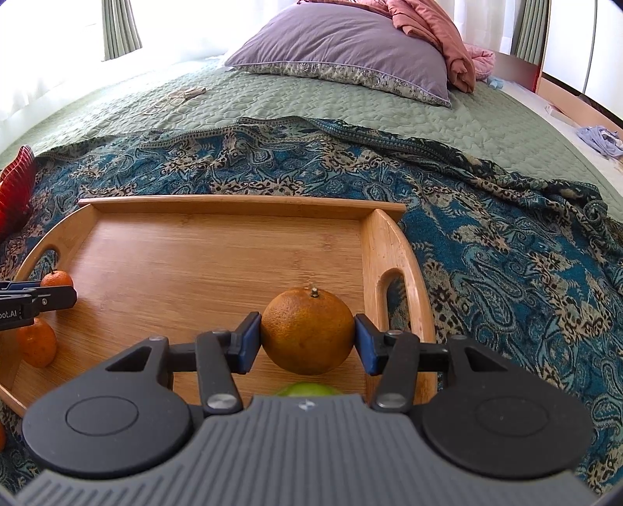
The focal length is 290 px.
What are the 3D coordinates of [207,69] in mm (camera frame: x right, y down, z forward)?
(-390, -692, 929)

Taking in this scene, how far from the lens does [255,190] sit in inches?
12.45

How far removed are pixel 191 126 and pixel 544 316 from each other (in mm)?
586

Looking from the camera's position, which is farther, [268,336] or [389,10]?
[389,10]

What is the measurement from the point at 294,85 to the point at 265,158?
0.437 metres

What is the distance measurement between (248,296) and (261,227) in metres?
0.074

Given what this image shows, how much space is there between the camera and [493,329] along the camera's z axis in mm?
188

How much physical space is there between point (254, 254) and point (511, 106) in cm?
91.5

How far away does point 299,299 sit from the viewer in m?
0.123

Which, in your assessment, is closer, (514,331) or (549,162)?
(514,331)

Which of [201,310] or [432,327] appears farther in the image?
[201,310]

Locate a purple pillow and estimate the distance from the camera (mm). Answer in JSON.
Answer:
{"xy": [343, 51], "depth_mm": 628}

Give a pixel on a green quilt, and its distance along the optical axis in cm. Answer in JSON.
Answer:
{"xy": [350, 109], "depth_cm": 52.5}

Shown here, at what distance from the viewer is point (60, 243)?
0.227 metres

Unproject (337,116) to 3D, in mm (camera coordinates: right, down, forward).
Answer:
(54, -238, 490)

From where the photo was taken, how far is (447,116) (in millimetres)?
531

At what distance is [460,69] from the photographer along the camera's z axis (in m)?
0.620

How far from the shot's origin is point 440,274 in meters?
0.227

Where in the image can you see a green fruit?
(307, 389)

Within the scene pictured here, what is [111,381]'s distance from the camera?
0.055 metres
